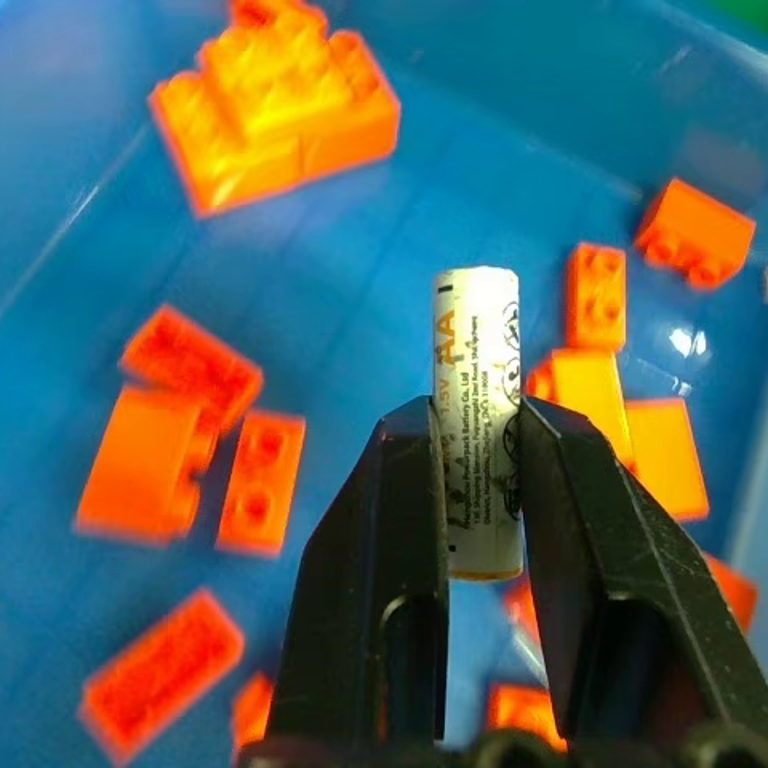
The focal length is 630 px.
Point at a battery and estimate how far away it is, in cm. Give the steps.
Position in the image: (476, 400)
Edges: (475, 268), (478, 580)
Apparent span = √((478 - 475)² + (580 - 268)²) = 312 px
True span ≈ 4.9 cm
Distance = focal length × true span / apparent span = 630 × 4.9 / 312 = 9.9 cm
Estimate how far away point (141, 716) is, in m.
0.13
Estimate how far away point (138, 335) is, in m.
0.16
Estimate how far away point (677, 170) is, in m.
0.19
